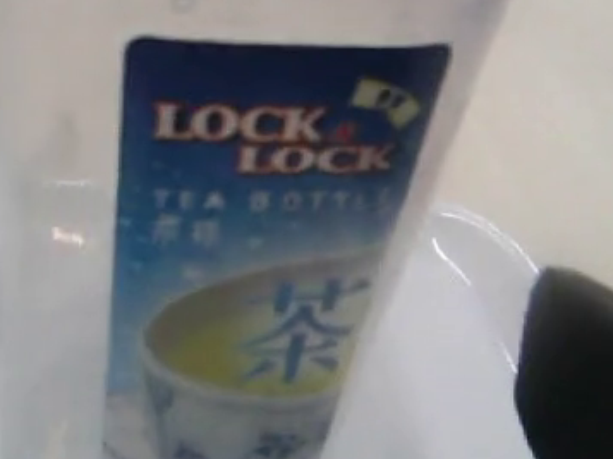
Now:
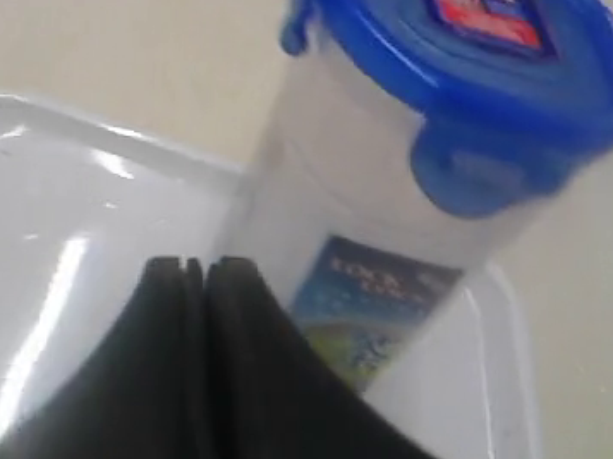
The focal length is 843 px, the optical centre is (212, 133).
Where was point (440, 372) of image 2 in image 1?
[478, 369]
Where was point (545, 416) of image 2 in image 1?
out of view
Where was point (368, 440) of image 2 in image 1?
on the gripper
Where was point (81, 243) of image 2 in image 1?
out of view
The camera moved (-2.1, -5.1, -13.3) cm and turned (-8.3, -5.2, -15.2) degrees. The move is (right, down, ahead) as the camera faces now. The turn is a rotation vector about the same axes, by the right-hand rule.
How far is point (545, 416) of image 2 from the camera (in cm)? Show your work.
Same point in image 1: out of view, so can't triangulate
Estimated depth ≈ 34.4 cm
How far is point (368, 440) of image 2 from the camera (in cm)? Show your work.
Same point in image 1: it moves with the camera, so can't triangulate
Estimated depth ≈ 7.1 cm
